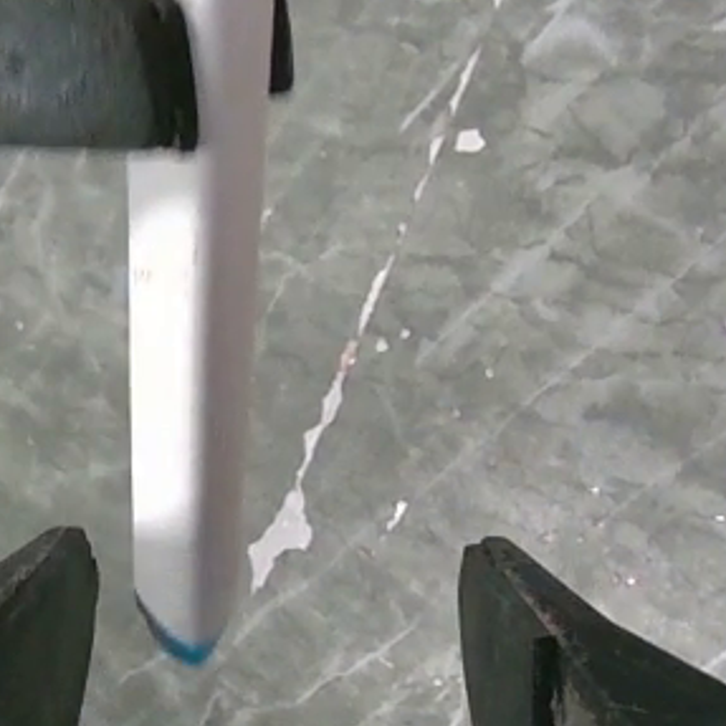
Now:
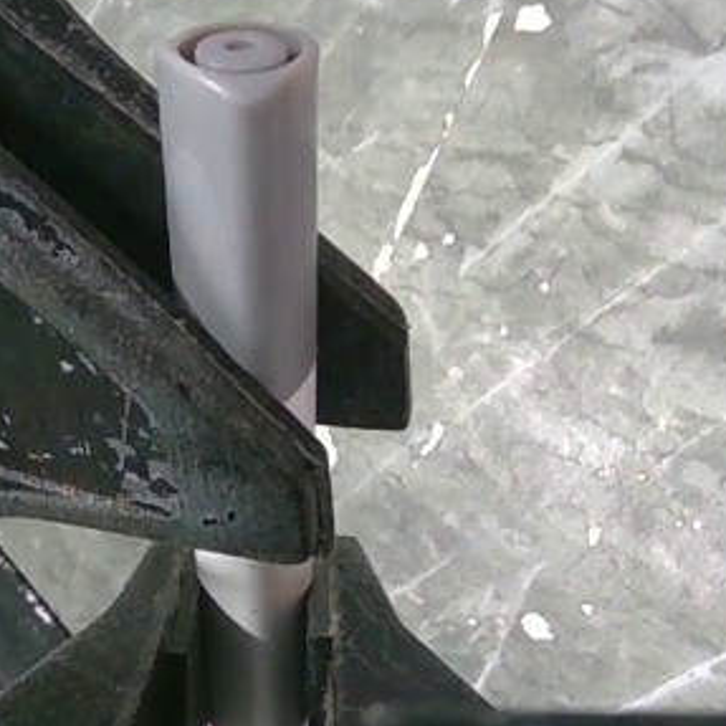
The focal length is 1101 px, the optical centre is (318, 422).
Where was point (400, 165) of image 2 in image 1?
[361, 270]
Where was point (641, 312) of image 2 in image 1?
[573, 392]
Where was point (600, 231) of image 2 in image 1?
[535, 322]
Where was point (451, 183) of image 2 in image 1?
[405, 284]
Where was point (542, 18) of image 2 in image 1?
[477, 141]
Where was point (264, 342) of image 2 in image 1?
moved
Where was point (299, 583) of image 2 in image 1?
moved
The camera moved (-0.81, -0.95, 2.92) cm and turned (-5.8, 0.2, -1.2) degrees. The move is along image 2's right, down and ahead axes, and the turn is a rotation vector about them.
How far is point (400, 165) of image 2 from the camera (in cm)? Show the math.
Match in image 1: (361, 270)
Lens distortion: small
Without the rotation = (361, 270) rotated by (5.8, -0.2, 1.2) degrees = (362, 155)
Parallax in x = 362 - 400 = -38 px
Pixels from centre = 362 - 318 = 44 px
Depth = (focal length * move right - pixels from centre * move ahead) / parallax = (1101 * (-0.81) - 44 * 2.92) / (-38) = (-891.81 - 128.48) / (-38) = -1020.29 / (-38) = 26.8 cm
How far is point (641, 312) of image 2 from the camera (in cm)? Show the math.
Match in image 1: (573, 392)
Lens distortion: small
Without the rotation = (573, 392) rotated by (5.8, -0.2, 1.2) degrees = (573, 285)
Parallax in x = 573 - 641 = -68 px
Pixels from centre = 573 - 318 = 255 px
Depth = (focal length * move right - pixels from centre * move ahead) / parallax = (1101 * (-0.81) - 255 * 2.92) / (-68) = (-891.81 - 744.6) / (-68) = -1636.41 / (-68) = 24.1 cm
